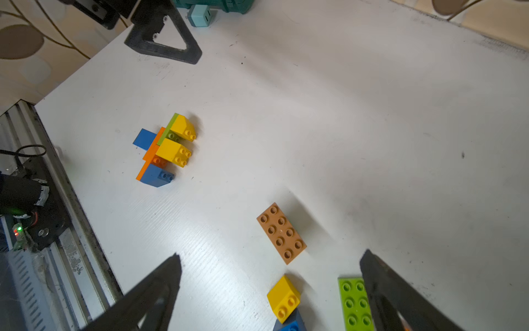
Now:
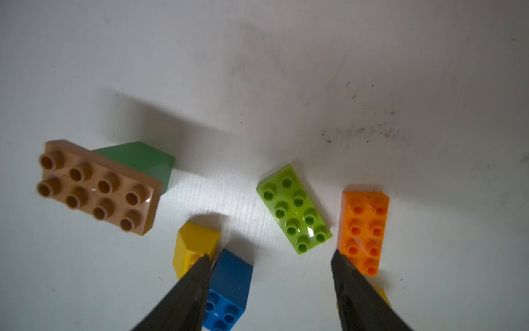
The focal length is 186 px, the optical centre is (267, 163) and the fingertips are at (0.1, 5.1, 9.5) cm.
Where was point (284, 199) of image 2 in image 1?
[353, 296]
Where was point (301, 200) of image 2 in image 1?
[364, 304]
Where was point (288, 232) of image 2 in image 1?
[349, 322]
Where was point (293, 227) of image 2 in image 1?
[353, 319]
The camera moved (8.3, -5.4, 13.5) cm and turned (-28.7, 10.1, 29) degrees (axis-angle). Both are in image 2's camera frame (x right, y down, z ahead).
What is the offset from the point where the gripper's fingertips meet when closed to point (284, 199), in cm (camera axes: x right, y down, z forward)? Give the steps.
Match in image 1: (353, 296)
Lens distortion: small, but non-square pixels can throw off triangulation
Estimated depth ≈ 14.5 cm
Right of the camera ≈ 1.4 cm
Down from the camera ≈ 2.6 cm
From the fingertips = (right, down, depth) - fingertips = (1.4, 2.6, 14.5) - (0.1, 5.1, 9.5) = (1.3, -2.5, 5.0) cm
Would closing now pinch that exact spot? no
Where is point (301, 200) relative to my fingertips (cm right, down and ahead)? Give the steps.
Match in image 1: (364, 304)
Lens distortion: small, but non-square pixels can throw off triangulation
Estimated depth ≈ 14.3 cm
Right of the camera ≈ 2.7 cm
Down from the camera ≈ 2.7 cm
From the fingertips = (right, down, depth) - fingertips = (2.7, 2.7, 14.3) - (0.1, 5.1, 9.5) = (2.6, -2.4, 4.8) cm
Would closing now pinch that exact spot? no
